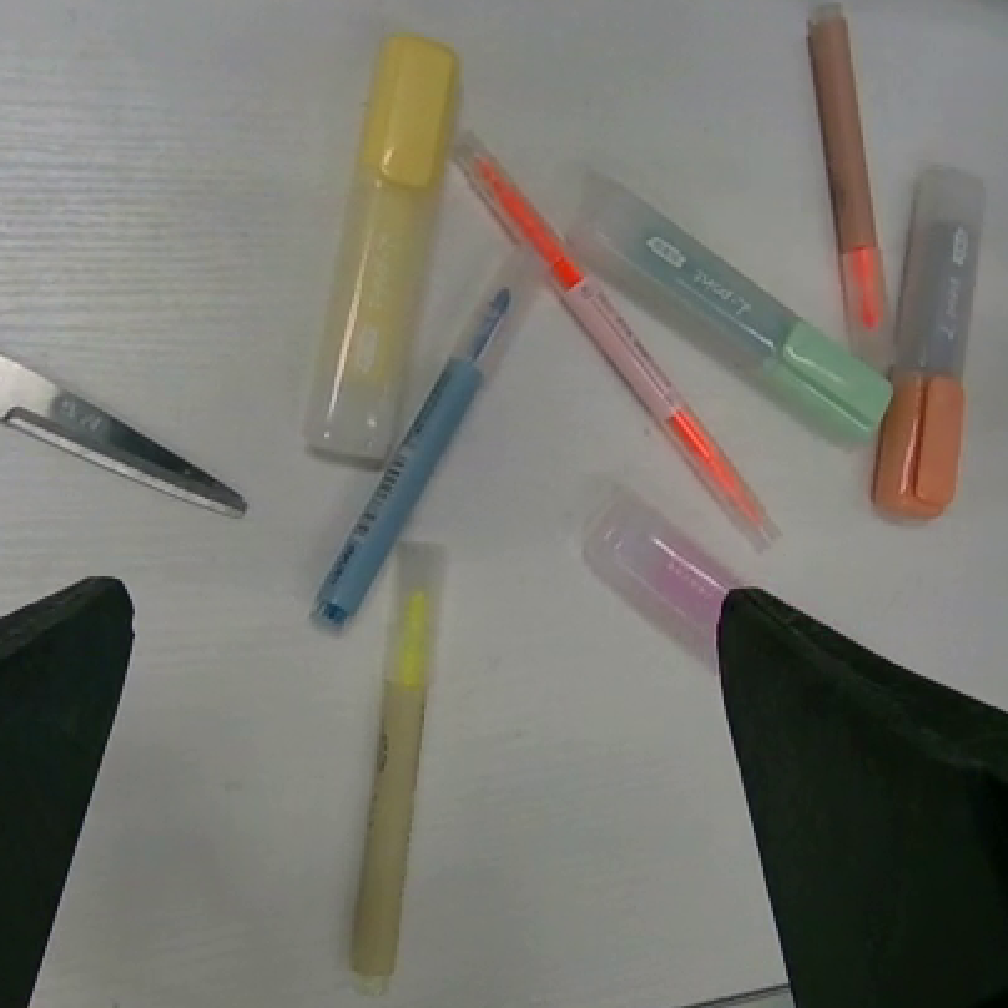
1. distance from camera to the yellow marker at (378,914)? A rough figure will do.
The depth of the yellow marker at (378,914) is 10 inches.
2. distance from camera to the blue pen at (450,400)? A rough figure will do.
The depth of the blue pen at (450,400) is 11 inches.
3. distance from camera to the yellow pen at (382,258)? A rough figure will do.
The depth of the yellow pen at (382,258) is 10 inches.
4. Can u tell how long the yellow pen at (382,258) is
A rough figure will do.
The estimate for the length of the yellow pen at (382,258) is 5 inches.
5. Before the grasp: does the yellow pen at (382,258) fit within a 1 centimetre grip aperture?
no
